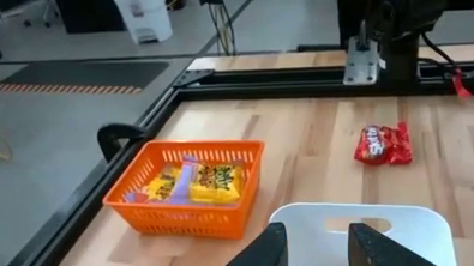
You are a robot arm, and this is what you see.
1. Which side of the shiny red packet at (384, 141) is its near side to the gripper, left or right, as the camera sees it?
left
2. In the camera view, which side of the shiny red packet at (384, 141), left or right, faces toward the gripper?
left
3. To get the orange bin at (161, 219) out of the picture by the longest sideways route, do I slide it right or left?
right
